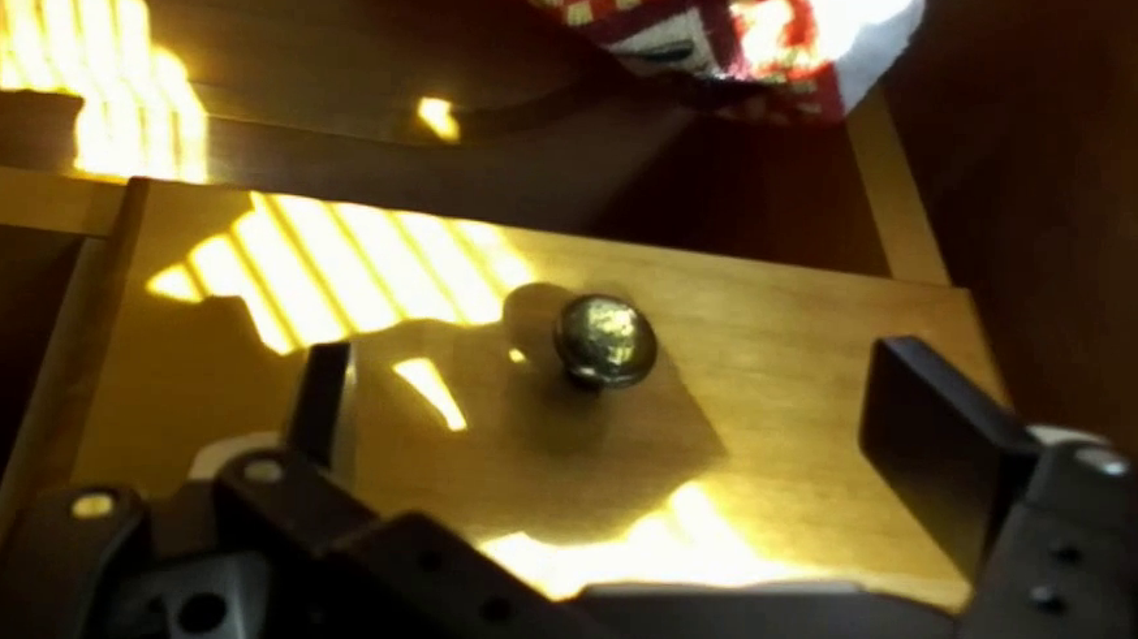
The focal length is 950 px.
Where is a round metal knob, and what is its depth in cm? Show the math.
Position in the image: (603, 331)
Opposite edges: (555, 342), (656, 342)
Span in the image = 656 - 555 = 101 px
Actual span ≈ 2.2 cm
Distance from the camera = focal length · actual span / span in the image = 950 · 2.2 / 101 = 20.7 cm
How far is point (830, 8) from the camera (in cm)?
25.4
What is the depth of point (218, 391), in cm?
19.3
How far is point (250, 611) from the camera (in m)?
0.116
